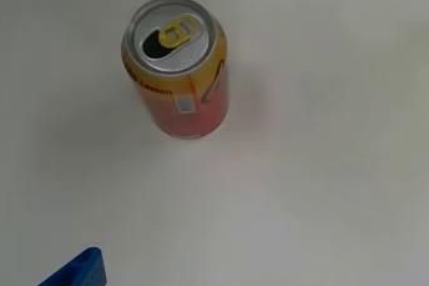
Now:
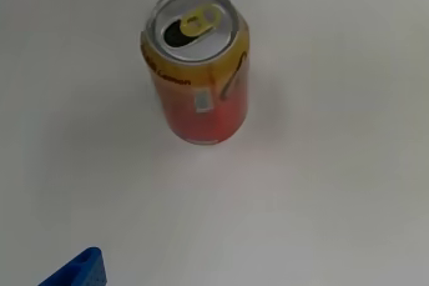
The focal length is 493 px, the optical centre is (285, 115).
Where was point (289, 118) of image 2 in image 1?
[270, 109]
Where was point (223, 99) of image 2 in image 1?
[205, 102]
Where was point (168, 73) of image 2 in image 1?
[150, 83]
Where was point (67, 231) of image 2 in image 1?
[62, 230]
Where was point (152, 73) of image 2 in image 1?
[134, 82]
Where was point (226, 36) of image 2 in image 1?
[203, 46]
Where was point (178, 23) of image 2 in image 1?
[157, 34]
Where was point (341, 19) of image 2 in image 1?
[318, 6]
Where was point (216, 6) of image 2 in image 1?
[192, 16]
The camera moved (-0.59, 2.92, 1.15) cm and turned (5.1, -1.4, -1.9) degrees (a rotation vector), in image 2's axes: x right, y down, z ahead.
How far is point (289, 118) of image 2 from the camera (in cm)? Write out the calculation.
In image 1: (270, 109)
Lens distortion: small
Corrected for the turn = (270, 109) rotated by (-5.1, 1.4, 1.9) degrees = (282, 153)
Shift in y = 153 - 118 = 35 px
Pixels from centre = 153 - 115 = 38 px
Depth = (focal length * move down - pixels from centre * move ahead) / shift = (493 * 2.92 - 38 * 1.15) / 35 = (1439.56 - 43.7) / 35 = 1395.86 / 35 = 39.9 cm
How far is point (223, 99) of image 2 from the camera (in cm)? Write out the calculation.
In image 1: (205, 102)
Lens distortion: small
Corrected for the turn = (205, 102) rotated by (-5.1, 1.4, 1.9) degrees = (217, 143)
Shift in y = 143 - 99 = 44 px
Pixels from centre = 143 - 115 = 28 px
Depth = (focal length * move down - pixels from centre * move ahead) / shift = (493 * 2.92 - 28 * 1.15) / 44 = (1439.56 - 32.2) / 44 = 1407.36 / 44 = 32.0 cm
